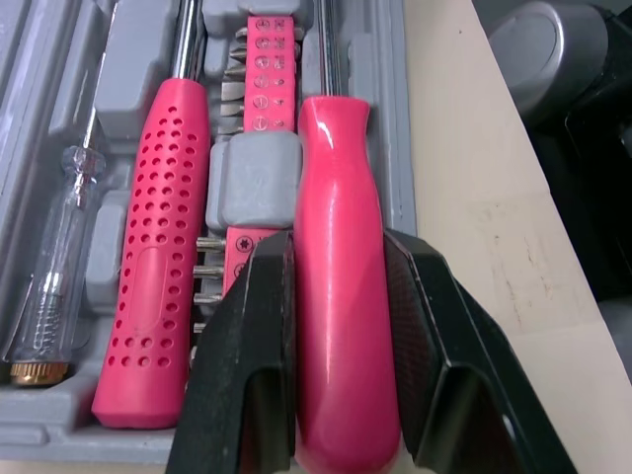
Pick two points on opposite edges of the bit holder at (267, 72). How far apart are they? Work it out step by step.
Actual span ~ 1.6 cm
Edge pixels: (245, 72), (295, 74)
Span in pixels = sqrt((295 - 245)**2 + (74 - 72)**2) = 50 px
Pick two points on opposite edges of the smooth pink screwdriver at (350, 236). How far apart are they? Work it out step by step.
Actual span ~ 2.0 cm
Edge pixels: (293, 237), (382, 236)
Span in pixels = sqrt((382 - 293)**2 + (237 - 236)**2) = 89 px
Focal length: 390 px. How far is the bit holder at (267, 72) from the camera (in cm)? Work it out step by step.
Distance = focal length * actual span / span in pixels = 390 * 1.6 / 50 = 12.5 cm
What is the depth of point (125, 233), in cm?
10.3
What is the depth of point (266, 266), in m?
0.075
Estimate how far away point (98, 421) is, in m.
0.091
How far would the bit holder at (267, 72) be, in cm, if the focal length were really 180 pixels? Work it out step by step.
Distance = focal length * actual span / span in pixels = 180 * 1.6 / 50 = 5.8 cm
